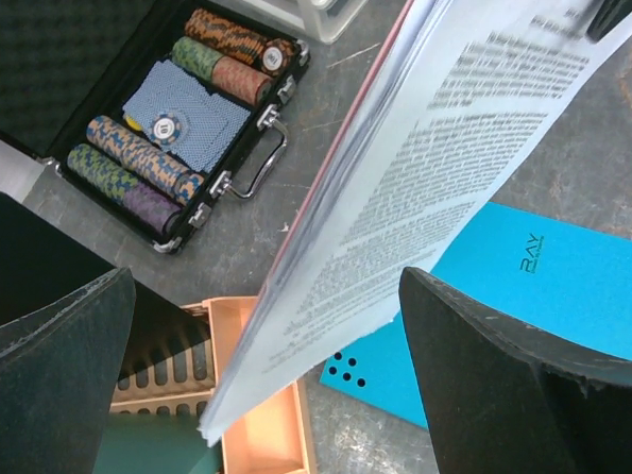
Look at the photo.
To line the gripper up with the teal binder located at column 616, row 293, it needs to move 324 millimetres right.
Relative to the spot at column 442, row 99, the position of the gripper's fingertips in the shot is lower.
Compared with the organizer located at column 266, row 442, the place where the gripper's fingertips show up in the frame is higher.
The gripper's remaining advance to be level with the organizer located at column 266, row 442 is 37 millimetres.
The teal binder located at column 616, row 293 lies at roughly 424 millimetres from the camera.
